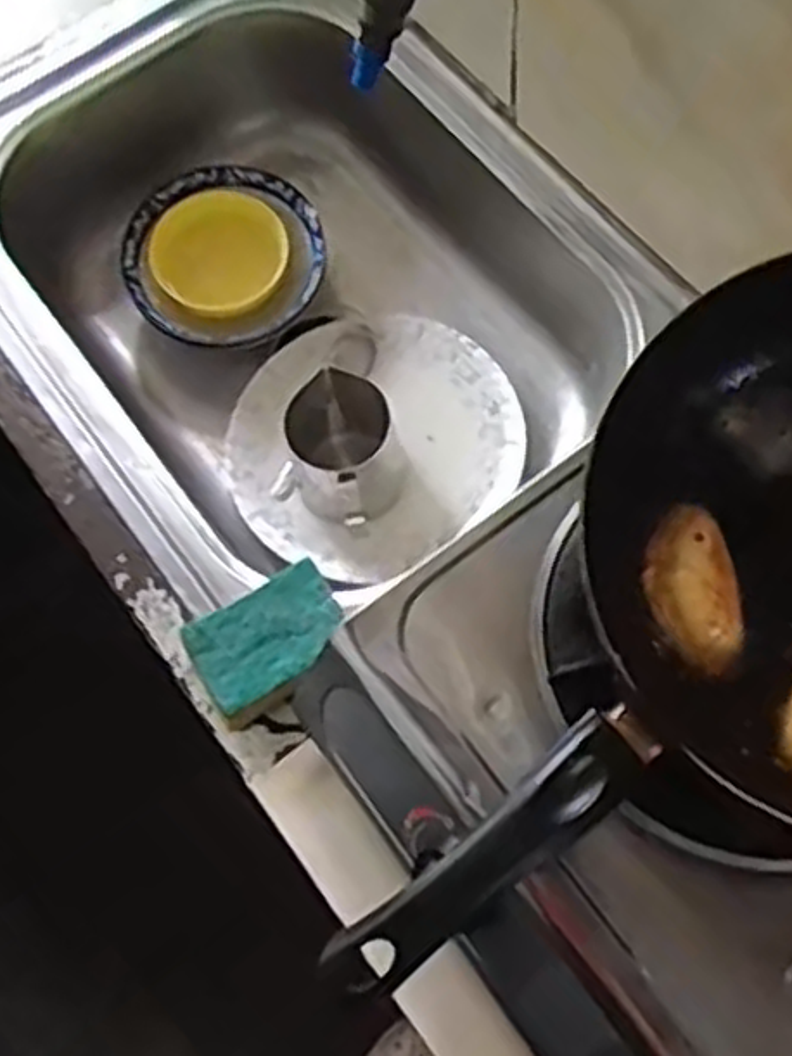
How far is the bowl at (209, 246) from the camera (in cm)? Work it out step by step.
Edges: (145, 254), (290, 254)
Real size ~ 12.6 cm
Size in the image = 290 - 145 = 145 px
Focal length ~ 1070 px
Depth = focal length * real size / size in the image = 1070 * 12.6 / 145 = 93.0 cm
